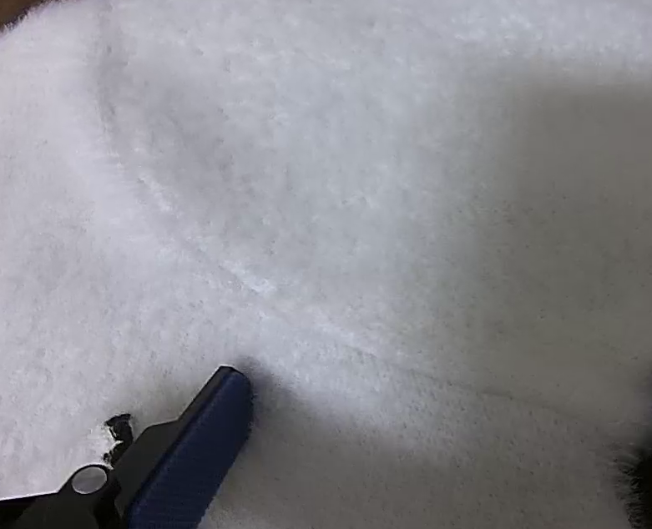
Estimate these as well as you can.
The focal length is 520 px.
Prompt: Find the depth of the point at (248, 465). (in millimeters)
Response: Approximately 107 millimeters.

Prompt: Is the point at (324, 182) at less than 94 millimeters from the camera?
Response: No.

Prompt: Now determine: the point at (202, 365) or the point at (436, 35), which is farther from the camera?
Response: The point at (436, 35).

